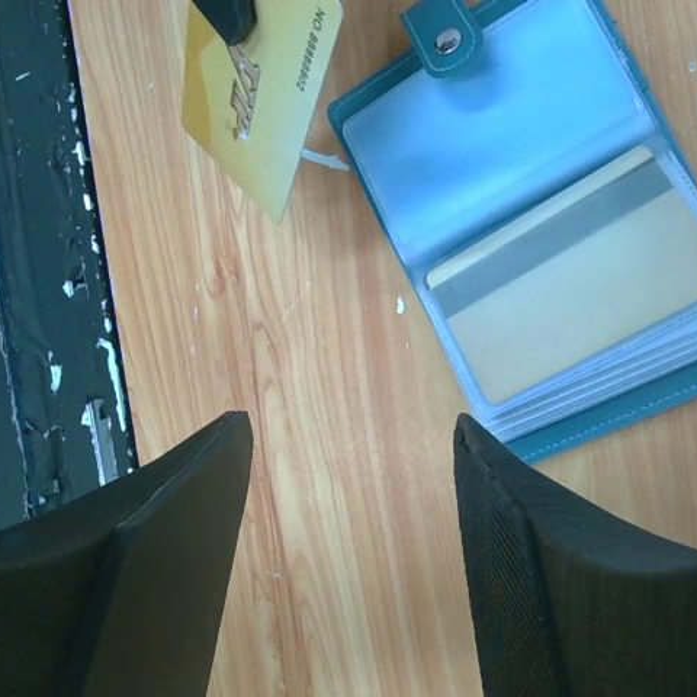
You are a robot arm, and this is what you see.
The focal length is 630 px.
Compute the depth of the card holder at (574, 249) in camera coordinates.
A. 0.339 meters
B. 0.551 meters
C. 0.209 meters
D. 0.129 meters
C
Identify whether the card holder at (574, 249) is left or right of the gripper in the image.
A. right
B. left
A
